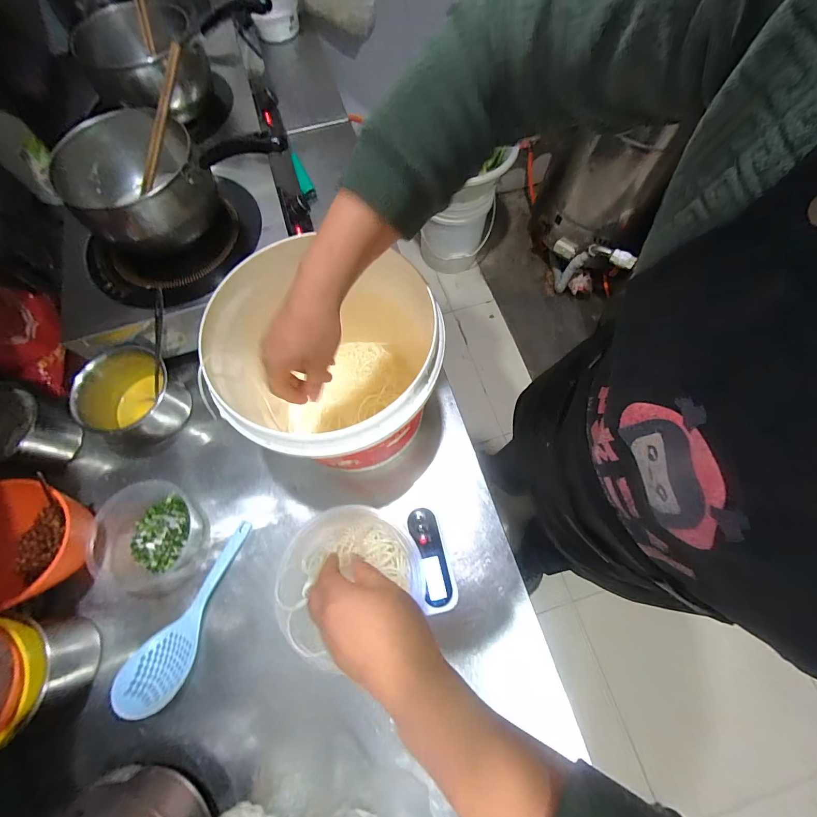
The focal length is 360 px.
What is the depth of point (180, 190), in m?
0.487
